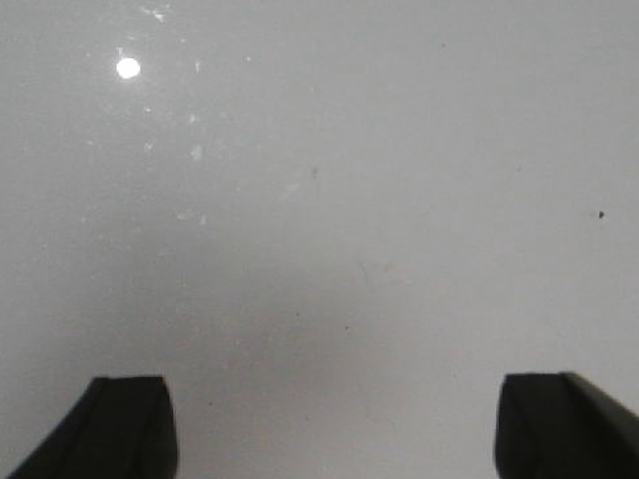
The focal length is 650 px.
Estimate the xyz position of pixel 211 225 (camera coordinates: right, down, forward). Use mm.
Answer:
(-54, -7, 325)

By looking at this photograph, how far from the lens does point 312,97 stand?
35.0 cm

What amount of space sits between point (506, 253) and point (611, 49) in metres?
0.139

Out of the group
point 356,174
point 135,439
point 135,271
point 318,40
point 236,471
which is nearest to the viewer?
point 135,439

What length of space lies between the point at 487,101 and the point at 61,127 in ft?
0.736

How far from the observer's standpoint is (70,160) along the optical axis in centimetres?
33.1

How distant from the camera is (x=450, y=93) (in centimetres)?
35.6

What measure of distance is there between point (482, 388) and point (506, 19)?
8.14 inches

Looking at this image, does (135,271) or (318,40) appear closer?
(135,271)

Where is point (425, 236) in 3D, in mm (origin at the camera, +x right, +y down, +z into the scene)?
(54, -2, 331)

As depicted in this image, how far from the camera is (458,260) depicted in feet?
1.076

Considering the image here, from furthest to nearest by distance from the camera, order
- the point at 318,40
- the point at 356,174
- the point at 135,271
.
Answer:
the point at 318,40 → the point at 356,174 → the point at 135,271

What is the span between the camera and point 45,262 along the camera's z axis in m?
0.315

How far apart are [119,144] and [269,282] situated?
0.105m

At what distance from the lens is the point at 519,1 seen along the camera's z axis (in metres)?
0.376

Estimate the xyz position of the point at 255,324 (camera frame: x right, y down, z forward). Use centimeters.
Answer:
(-3.1, 4.1, 31.2)

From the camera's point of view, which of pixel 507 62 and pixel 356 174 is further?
pixel 507 62

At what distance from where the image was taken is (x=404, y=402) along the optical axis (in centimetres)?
30.6

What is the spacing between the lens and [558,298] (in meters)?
0.325

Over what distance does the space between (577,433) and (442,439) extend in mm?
221

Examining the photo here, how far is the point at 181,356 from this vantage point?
1.003 feet

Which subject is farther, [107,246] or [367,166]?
[367,166]
